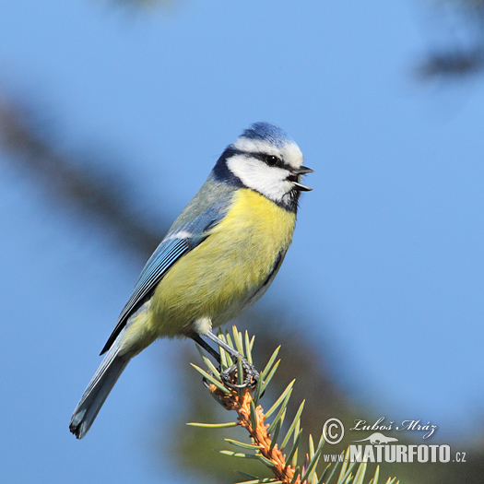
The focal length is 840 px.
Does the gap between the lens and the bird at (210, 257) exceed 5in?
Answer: Yes
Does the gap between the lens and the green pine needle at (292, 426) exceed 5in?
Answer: Yes
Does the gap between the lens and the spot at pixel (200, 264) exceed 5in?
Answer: Yes
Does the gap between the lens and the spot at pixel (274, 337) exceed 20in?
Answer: No
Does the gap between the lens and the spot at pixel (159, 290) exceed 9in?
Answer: Yes
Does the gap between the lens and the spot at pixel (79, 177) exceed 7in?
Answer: Yes
